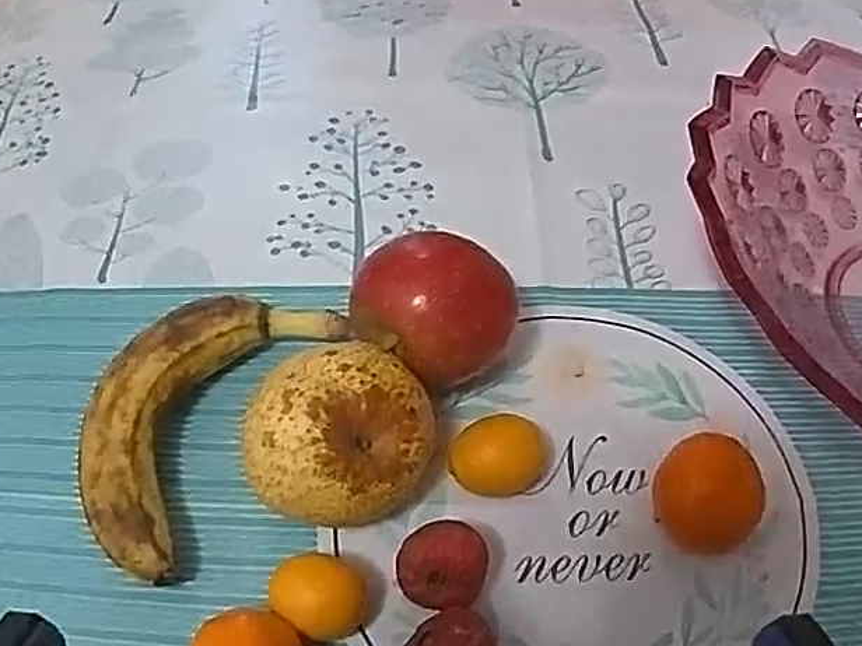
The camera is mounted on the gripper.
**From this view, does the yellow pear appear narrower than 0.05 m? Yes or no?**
no

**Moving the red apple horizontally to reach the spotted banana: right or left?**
left

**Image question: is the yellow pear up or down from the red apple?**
down

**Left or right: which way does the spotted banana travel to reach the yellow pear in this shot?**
right

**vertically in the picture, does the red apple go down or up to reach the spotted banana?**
down

